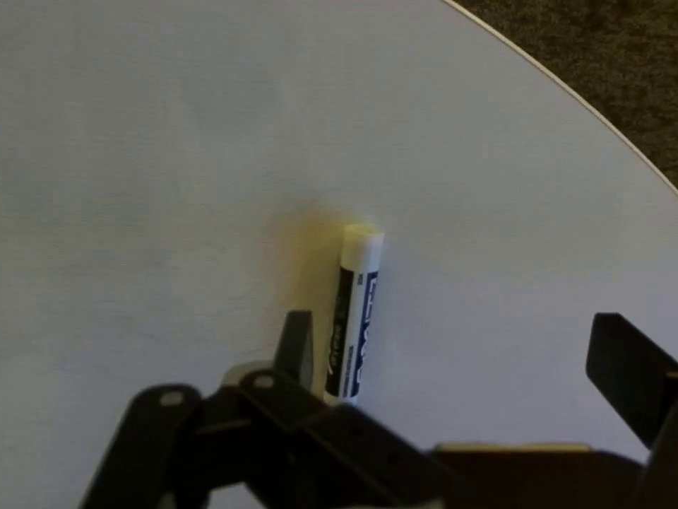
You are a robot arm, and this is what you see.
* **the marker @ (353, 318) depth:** 254 mm
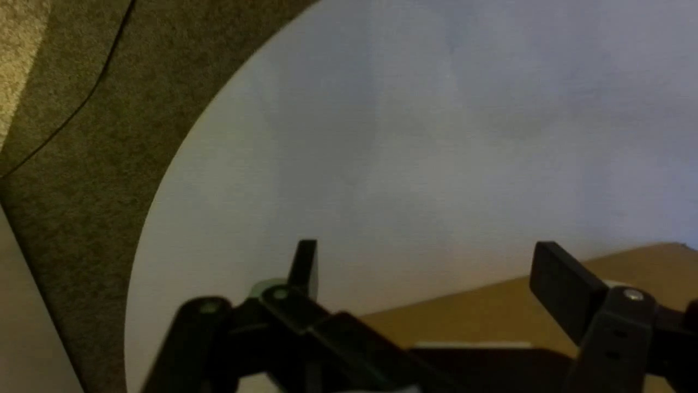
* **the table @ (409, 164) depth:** 504 mm
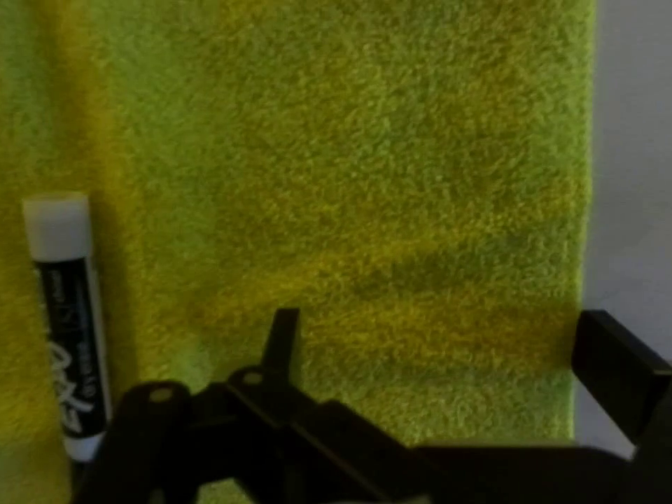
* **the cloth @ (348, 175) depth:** 157 mm
